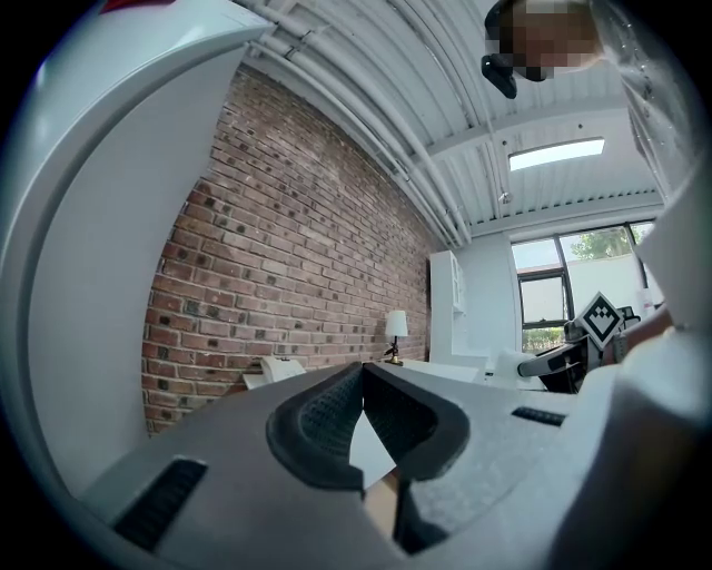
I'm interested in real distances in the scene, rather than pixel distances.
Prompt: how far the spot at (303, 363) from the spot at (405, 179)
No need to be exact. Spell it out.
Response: one thousand eight hundred seventy-six millimetres

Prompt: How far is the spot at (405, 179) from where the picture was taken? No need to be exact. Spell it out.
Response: one thousand five hundred ninety-five millimetres

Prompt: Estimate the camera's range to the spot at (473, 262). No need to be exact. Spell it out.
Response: two thousand six hundred fifty-nine millimetres

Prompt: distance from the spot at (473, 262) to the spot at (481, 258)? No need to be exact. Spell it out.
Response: one hundred fifty-two millimetres

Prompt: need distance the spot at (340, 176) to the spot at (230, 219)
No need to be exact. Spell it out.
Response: seven hundred ninety-nine millimetres

